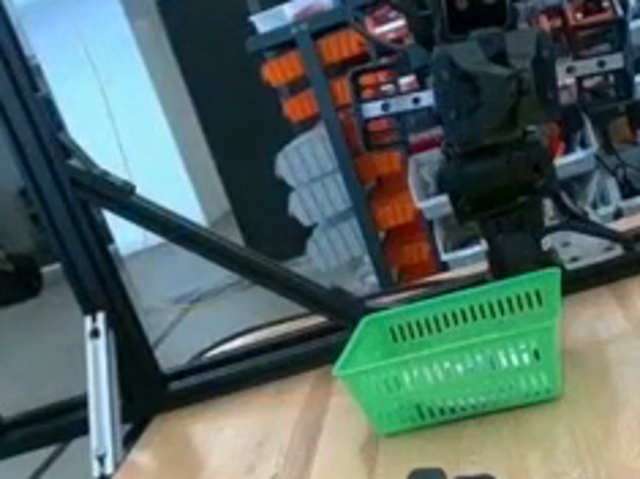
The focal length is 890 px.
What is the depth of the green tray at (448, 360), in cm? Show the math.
Real size ≈ 13.9 cm
Opposite edges: (346, 384), (558, 332)
Size in the image = √((558 - 346)² + (384 - 332)²) = 218 px
Distance = focal length × real size / size in the image = 890 × 13.9 / 218 = 56.7 cm
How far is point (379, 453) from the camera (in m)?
0.57
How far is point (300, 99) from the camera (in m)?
2.93
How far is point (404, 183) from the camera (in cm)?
286.7
